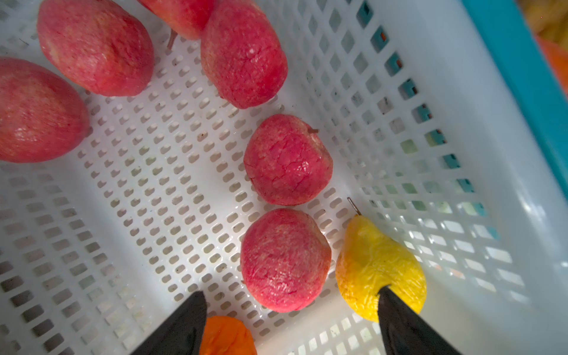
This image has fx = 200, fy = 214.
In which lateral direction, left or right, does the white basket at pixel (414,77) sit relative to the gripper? Right
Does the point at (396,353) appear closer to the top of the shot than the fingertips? No
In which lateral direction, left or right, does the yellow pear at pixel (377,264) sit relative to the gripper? Right
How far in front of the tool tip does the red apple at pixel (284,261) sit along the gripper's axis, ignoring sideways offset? 2 cm
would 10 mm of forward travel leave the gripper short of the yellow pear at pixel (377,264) Yes
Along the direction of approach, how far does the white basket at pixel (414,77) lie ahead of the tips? 2 cm
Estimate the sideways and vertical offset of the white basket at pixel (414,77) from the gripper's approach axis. Right 5 cm, up 9 cm
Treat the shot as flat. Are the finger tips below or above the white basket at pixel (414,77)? Below
